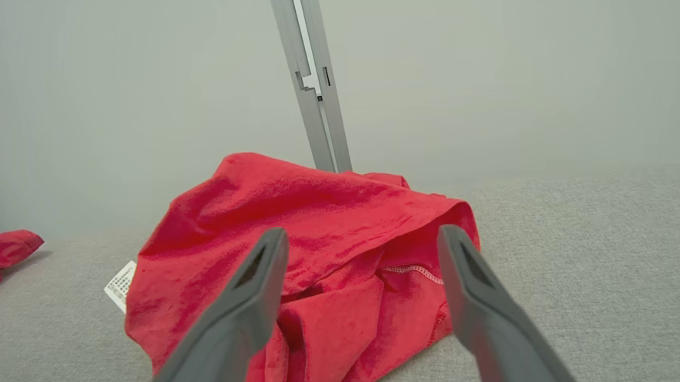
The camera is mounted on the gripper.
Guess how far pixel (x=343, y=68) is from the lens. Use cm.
71.3
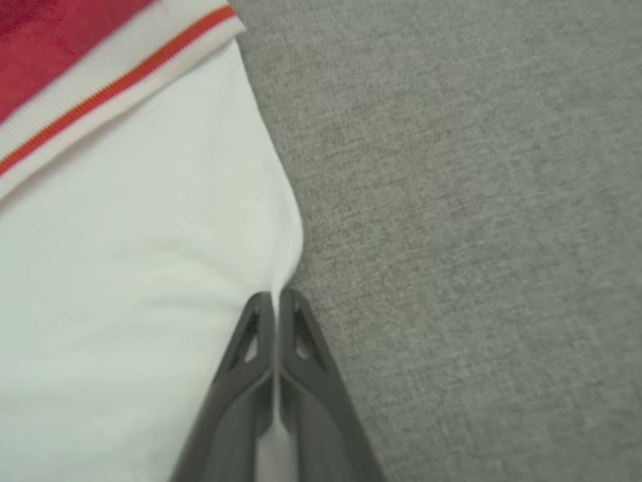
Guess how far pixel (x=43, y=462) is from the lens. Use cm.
7.5
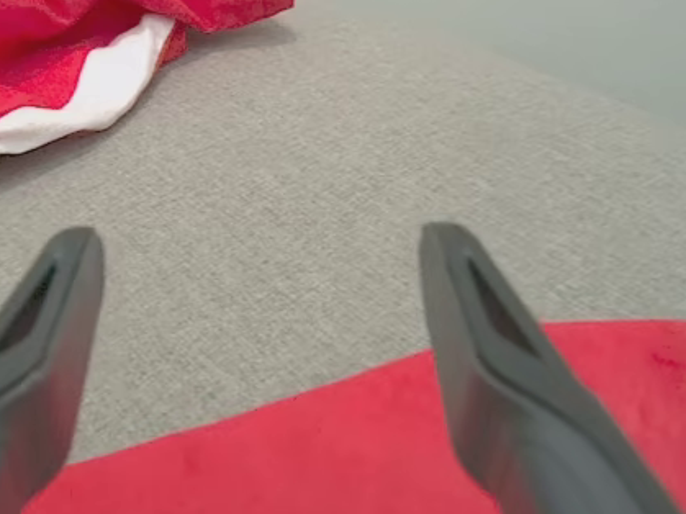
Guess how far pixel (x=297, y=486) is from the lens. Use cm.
21.2
